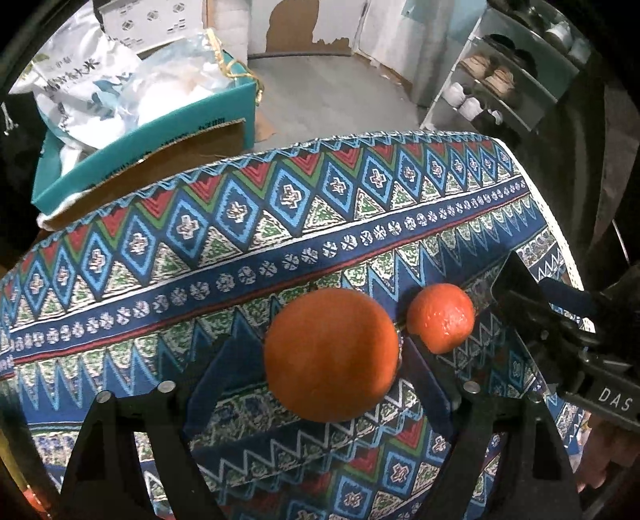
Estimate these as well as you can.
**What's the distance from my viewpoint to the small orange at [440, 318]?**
12.6 cm

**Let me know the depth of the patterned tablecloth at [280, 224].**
15.6 cm

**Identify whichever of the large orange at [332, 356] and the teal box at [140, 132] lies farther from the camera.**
the teal box

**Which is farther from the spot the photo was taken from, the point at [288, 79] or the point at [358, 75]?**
the point at [358, 75]

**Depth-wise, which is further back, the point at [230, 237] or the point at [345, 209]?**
the point at [345, 209]

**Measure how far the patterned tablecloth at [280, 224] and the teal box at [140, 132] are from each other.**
23.1 cm

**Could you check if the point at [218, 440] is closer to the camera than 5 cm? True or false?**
false

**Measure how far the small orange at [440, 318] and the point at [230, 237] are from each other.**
13.5 cm

